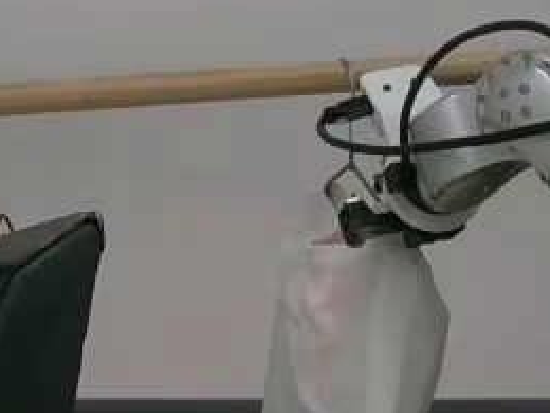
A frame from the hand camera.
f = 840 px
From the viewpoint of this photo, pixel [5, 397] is 7.2 cm away.
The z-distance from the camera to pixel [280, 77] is 69.7 cm.
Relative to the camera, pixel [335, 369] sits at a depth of 63.9 cm.
